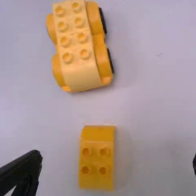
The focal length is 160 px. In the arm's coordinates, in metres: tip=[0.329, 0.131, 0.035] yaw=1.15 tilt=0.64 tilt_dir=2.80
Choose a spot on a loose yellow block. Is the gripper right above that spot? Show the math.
Loose yellow block: pixel (97, 163)
Spot straight below the gripper: (123, 146)
Gap right in the picture ≈ -0.023 m
Gap up in the picture ≈ -0.013 m
Picture right, in the arm's axes = (cos(yaw), sin(yaw)) = (cos(1.15), sin(1.15)) = (0.408, 0.913)
Picture up, in the arm's axes = (-sin(yaw), cos(yaw)) = (-0.913, 0.408)
Move = gap right · picture right + gap up · picture up = -0.023 · (0.408, 0.913) + (-0.013) · (-0.913, 0.408) = (0.002, -0.026) m
Goal = tip + move = (0.329, 0.131) + (0.002, -0.026) = (0.331, 0.105) m
Length of the move = √(0.002² + (-0.026)²) = 0.026 m
Lined up (within 0.02 m)? 0.026 ≥ 0.02, so no
